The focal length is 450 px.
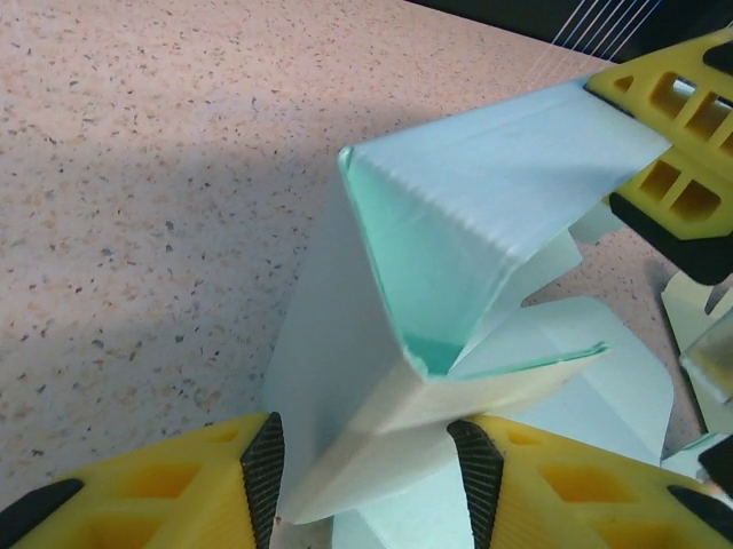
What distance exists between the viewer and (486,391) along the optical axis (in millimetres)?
83

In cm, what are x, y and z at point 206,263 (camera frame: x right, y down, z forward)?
(-6.6, -0.4, 18.3)

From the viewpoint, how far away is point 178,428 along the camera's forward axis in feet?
0.479

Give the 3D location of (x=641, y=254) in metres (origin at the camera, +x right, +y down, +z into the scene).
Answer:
(0.204, -0.014, 0.327)

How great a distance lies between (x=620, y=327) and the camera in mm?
267

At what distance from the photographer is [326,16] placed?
0.340 meters

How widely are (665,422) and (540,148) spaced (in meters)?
0.216

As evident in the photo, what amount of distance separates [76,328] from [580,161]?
16.1 centimetres

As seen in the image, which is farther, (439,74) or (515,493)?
(439,74)

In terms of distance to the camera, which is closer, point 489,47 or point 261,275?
point 261,275

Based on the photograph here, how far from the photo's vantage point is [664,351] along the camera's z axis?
27.3 centimetres

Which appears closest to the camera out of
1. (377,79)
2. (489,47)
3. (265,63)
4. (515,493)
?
(515,493)

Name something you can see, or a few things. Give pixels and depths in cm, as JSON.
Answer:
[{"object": "pale mint paper box", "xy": [493, 195], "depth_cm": 7.8}]

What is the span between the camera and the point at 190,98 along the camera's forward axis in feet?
0.763

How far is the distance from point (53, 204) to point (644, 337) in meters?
0.317

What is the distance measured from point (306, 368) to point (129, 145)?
15.5cm

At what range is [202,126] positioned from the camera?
22.5cm

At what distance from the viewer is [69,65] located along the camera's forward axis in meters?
0.213
